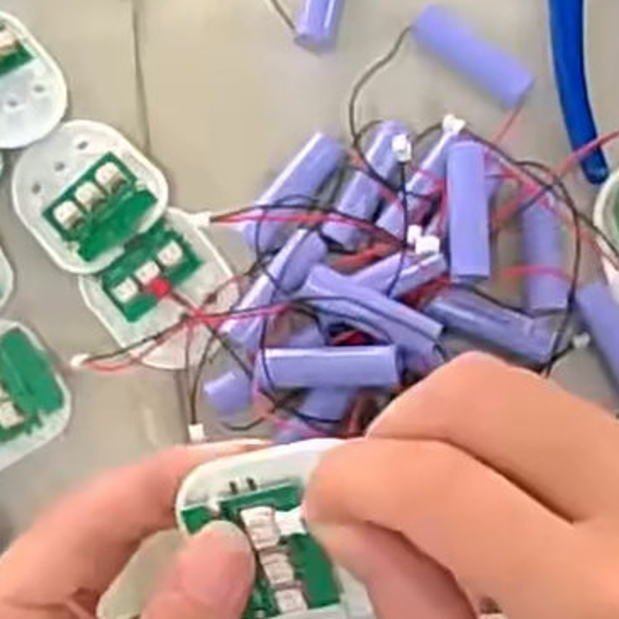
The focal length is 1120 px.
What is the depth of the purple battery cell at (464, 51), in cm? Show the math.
Edges: (416, 16), (527, 96)
Actual size ≈ 5.1 cm
Size in pixels = √((527 - 416)² + (96 - 16)²) = 137 px
Depth = focal length × actual size / size in pixels = 1120 × 5.1 / 137 = 41.7 cm
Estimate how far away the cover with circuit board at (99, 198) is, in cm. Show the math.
Edges: (32, 238), (135, 147)
Actual size ≈ 5.1 cm
Size in pixels = √((135 - 32)² + (238 - 147)²) = 137 px
Depth = focal length × actual size / size in pixels = 1120 × 5.1 / 137 = 41.7 cm
